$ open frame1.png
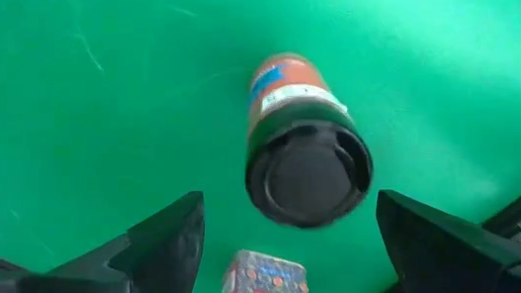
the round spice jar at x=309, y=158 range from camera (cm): 10.3
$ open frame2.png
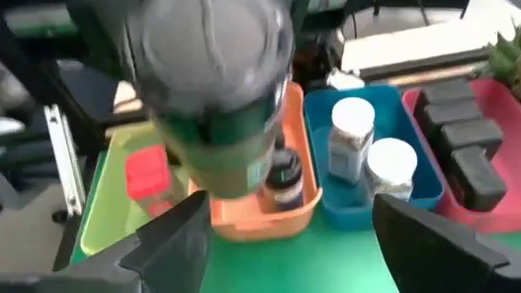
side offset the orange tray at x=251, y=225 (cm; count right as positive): -2.3
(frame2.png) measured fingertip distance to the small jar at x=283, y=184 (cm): 21.9
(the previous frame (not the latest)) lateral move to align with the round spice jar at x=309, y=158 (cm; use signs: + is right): 0.4
